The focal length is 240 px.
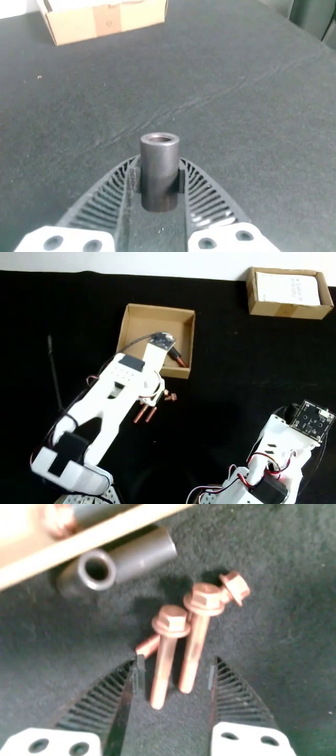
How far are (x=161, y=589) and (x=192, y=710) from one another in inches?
3.47

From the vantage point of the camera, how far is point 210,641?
0.502 ft

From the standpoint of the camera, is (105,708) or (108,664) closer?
(105,708)

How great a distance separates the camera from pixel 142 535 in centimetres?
12.7

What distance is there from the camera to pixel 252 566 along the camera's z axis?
0.138 meters

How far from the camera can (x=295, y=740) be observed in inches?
7.10

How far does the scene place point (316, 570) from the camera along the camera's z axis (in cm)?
14.0

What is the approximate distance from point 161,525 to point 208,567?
0.116 feet

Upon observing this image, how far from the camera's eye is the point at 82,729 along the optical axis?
7.9 centimetres

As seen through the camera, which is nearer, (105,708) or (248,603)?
(105,708)

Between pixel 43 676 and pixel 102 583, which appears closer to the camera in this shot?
pixel 102 583

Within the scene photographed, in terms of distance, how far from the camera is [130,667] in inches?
4.55

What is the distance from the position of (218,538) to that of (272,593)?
0.153 ft

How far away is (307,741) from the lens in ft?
0.595

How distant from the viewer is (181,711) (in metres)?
0.168

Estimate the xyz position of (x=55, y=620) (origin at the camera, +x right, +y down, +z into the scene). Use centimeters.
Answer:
(-6.9, -0.5, 14.5)

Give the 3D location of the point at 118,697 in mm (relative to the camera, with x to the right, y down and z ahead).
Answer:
(-20, 28, 97)

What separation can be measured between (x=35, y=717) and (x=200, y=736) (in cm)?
11.7

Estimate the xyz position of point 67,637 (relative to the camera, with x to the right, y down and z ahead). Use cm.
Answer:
(-6.3, 0.5, 14.9)

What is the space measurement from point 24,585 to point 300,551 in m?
0.159

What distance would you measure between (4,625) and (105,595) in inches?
2.47
